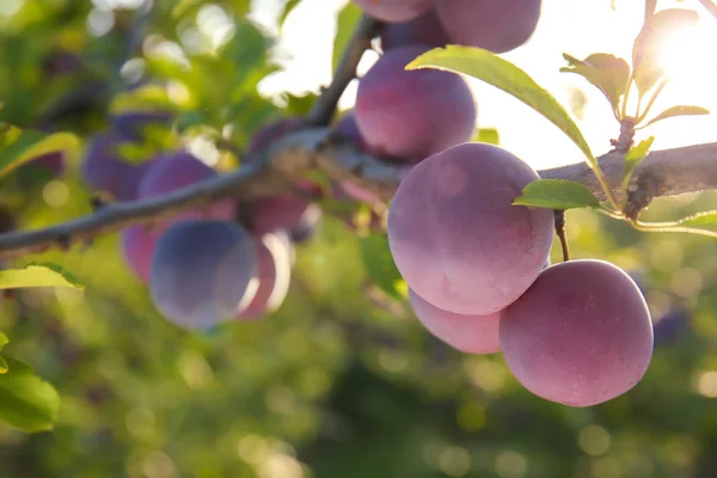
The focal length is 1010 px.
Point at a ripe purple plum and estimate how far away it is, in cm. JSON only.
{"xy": [469, 230], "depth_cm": 30.1}
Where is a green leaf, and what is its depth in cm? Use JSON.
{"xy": [507, 84], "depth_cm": 29.3}
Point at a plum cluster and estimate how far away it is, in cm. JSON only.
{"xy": [513, 281], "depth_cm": 30.6}
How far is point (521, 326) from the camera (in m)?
0.320
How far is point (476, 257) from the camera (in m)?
0.301
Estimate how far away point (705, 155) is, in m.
0.281
